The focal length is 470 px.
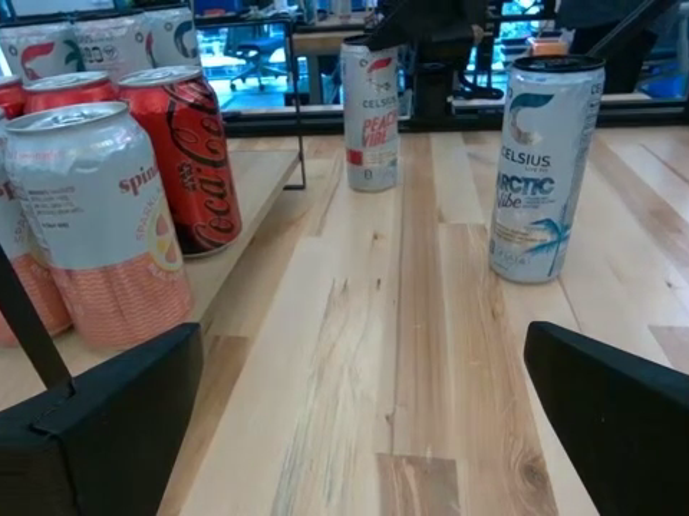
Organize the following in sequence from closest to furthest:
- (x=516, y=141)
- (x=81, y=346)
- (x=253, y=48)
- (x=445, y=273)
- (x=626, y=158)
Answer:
(x=81, y=346)
(x=516, y=141)
(x=445, y=273)
(x=626, y=158)
(x=253, y=48)

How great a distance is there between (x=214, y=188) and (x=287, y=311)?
0.11 meters

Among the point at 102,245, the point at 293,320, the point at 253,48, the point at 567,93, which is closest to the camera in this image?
the point at 102,245

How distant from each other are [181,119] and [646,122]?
27.08 inches

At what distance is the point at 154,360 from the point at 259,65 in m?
2.87

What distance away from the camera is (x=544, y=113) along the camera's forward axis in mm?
306

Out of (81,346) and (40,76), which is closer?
(81,346)

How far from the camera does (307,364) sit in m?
0.32

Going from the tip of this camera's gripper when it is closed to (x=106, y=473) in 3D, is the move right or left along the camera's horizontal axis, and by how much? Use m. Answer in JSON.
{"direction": "left", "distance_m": 0.040}

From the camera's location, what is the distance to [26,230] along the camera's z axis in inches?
9.17

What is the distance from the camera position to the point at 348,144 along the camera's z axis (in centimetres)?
52.7

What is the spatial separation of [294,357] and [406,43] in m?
0.33

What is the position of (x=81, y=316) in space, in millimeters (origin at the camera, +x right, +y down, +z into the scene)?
(-146, 32, 249)

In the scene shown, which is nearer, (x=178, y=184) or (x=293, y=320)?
(x=178, y=184)

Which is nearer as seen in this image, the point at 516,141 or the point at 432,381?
the point at 432,381

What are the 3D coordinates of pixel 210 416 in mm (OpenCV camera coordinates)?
(-83, 98, 281)

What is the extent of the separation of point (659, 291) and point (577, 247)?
0.08 metres

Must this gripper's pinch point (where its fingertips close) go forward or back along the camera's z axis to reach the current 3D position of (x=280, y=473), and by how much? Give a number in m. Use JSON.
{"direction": "forward", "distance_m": 0.136}

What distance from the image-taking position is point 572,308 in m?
0.35

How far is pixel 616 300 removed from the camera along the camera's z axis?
0.36 metres

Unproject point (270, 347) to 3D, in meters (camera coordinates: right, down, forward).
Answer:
(-0.054, 0.065, 0.332)

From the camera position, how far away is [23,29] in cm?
34.4

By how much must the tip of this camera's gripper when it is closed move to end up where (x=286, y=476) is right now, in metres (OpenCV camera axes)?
(-0.036, 0.097, 0.135)

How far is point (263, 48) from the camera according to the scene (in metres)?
2.64

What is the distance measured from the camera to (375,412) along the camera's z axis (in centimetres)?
28.0

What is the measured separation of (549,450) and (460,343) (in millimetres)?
91

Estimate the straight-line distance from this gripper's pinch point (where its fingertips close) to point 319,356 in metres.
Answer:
0.22
